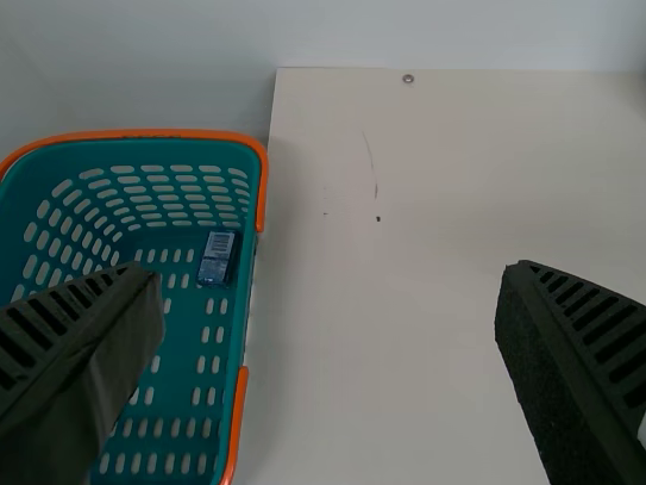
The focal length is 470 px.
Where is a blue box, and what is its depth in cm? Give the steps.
Pixel: (217, 259)
Opposite edges: (213, 285), (226, 232)
Size in the image = √((226 − 213)² + (285 − 232)²) = 55 px
Real size ≈ 7.4 cm
Depth = focal length × real size ÷ size in the image = 470 × 7.4 ÷ 55 = 63.2 cm
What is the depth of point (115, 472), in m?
0.511
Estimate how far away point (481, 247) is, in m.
0.488
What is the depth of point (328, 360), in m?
0.434
